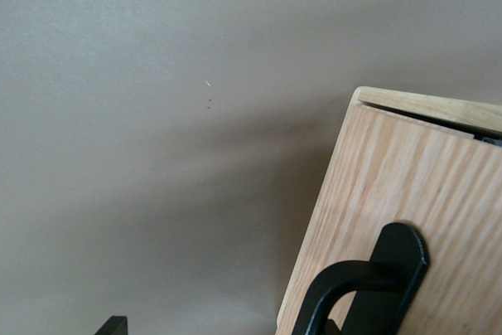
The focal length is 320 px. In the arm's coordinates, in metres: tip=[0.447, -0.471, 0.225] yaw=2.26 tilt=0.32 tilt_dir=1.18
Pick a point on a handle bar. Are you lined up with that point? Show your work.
Handle bar: at (307, 332)
Spot straight below the gripper: (200, 166)
Gap right in the picture ≈ 0.036 m
Gap up in the picture ≈ 0.007 m (measured parallel to the ground, though from here the point appears below the landing spot)
Picture right, in the arm's axes = (cos(yaw), sin(yaw)) = (cos(2.26), sin(2.26)) = (-0.636, 0.772)
Picture up, in the arm's axes = (-sin(yaw), cos(yaw)) = (-0.772, -0.636)
Move = gap right × picture right + gap up × picture up = 0.036 × (-0.636, 0.772) + 0.007 × (-0.772, -0.636) = (-0.028, 0.023) m
Goal = tip + move = (0.447, -0.471) + (-0.028, 0.023) = (0.419, -0.448) m
Length of the move = √((-0.028)² + 0.023²) = 0.036 m
Lined up (within 0.02 m)? 0.036 ≥ 0.02, so no
